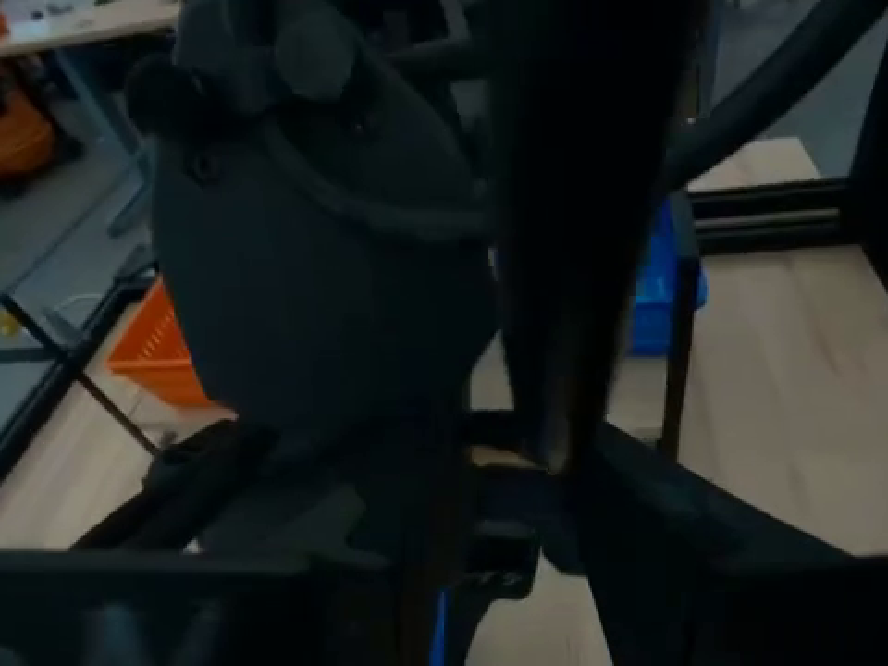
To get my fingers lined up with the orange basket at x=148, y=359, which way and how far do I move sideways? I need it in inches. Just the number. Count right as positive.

-8.8

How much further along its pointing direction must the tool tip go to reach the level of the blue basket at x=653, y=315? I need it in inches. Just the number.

10.5

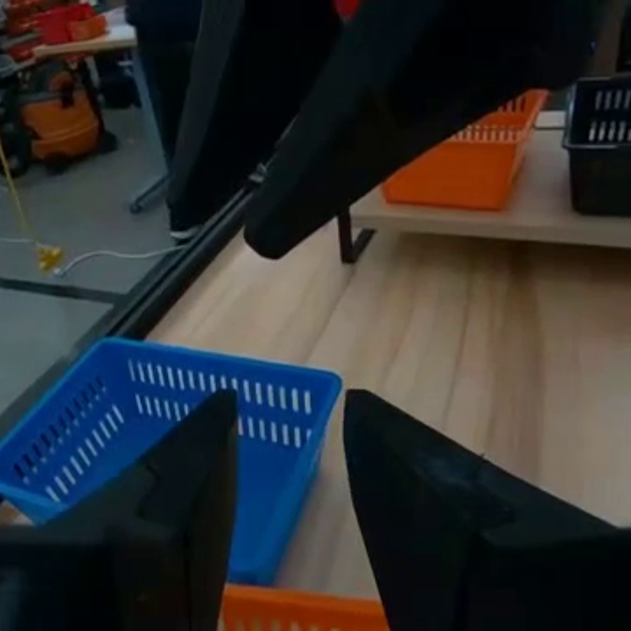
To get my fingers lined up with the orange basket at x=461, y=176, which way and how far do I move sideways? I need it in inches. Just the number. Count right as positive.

5.6

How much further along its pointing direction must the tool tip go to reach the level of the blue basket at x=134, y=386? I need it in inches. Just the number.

8.5

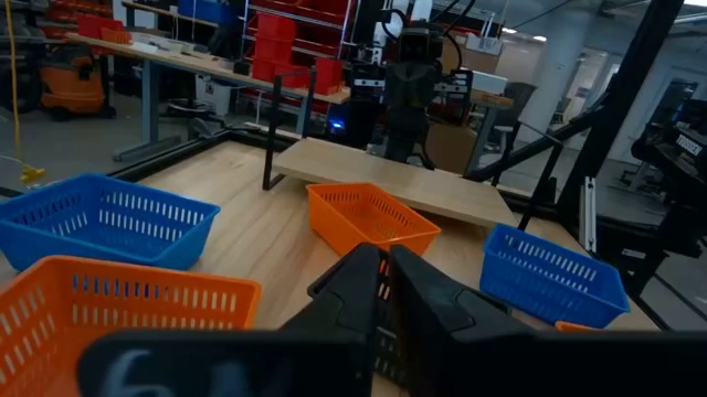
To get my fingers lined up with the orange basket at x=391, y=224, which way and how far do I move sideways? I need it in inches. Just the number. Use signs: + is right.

1.6

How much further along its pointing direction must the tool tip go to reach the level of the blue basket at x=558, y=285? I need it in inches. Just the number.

9.4

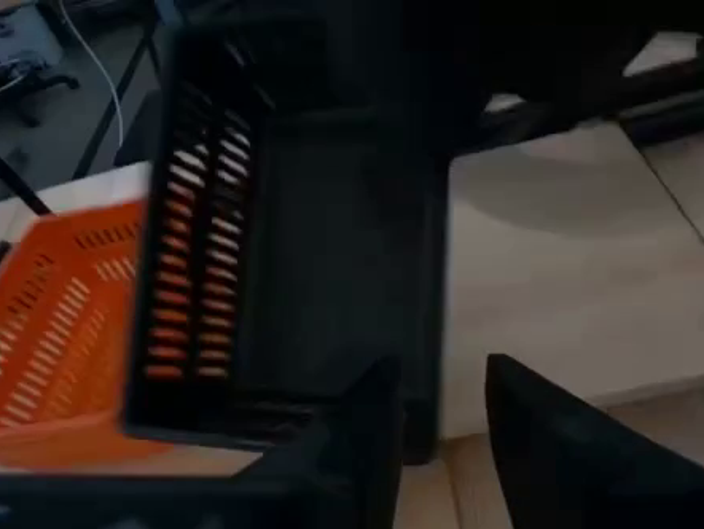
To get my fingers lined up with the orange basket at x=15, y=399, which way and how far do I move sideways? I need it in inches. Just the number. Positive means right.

-8.7

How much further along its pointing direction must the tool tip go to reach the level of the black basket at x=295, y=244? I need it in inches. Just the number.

5.2

